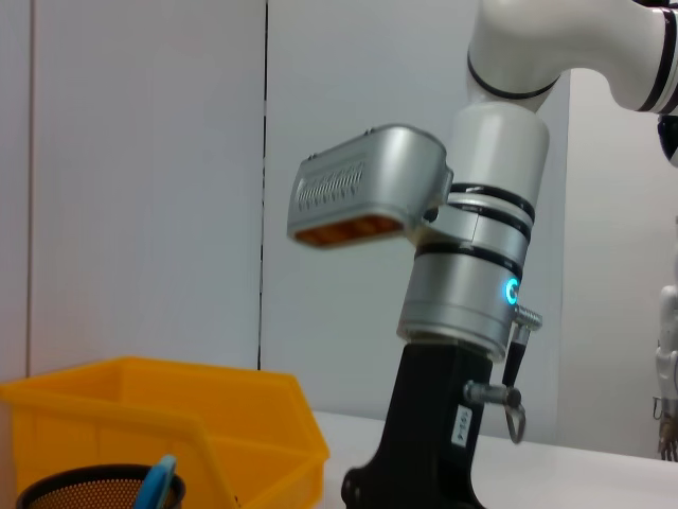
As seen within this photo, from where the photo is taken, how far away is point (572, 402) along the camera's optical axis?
225.7cm

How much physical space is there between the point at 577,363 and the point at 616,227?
0.48 m

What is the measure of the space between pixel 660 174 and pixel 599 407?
31.90 inches

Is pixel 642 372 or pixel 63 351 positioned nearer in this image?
pixel 63 351

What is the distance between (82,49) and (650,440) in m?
2.18

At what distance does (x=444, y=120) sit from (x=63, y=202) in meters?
0.48

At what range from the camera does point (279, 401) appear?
1.781ft

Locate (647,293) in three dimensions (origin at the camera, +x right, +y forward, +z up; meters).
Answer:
(1.045, 2.156, -0.119)

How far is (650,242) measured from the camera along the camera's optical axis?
2.15 m

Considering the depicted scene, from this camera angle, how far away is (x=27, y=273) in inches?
20.96

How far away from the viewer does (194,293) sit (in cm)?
75.9

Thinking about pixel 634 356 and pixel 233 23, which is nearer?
pixel 233 23

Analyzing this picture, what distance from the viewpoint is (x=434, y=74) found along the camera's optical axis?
829 mm

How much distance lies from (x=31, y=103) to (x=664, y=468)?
713 millimetres

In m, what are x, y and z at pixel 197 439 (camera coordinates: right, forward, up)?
(-0.087, 0.421, -0.118)

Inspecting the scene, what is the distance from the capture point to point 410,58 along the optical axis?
32.99 inches

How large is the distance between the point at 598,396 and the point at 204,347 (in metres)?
1.82

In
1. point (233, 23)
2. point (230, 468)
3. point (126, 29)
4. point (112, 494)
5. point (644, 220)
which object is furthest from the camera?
point (644, 220)

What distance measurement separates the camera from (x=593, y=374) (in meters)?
2.23

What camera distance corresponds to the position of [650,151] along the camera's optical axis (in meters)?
2.16

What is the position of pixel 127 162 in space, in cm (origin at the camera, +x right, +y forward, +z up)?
(-20.2, 64.1, 9.4)

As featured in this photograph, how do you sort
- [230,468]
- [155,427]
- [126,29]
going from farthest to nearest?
[126,29] → [230,468] → [155,427]

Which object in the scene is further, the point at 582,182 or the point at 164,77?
the point at 582,182
